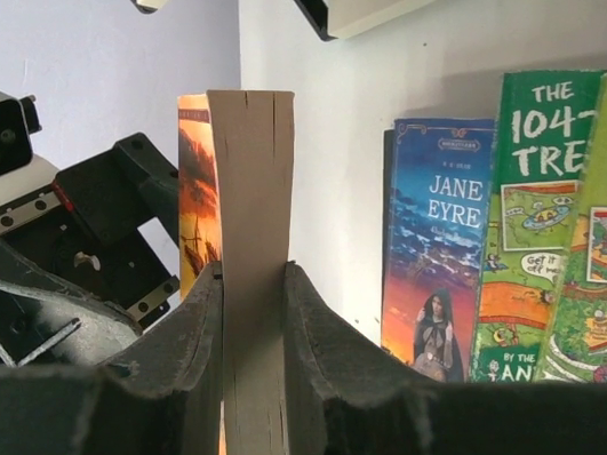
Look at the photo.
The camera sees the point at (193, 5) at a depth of 81 cm.
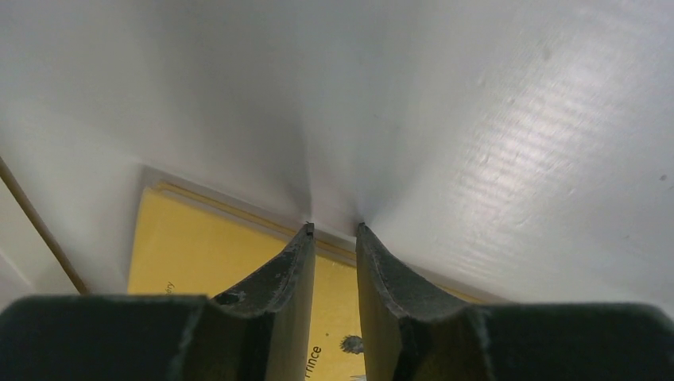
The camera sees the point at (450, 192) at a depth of 13 cm.
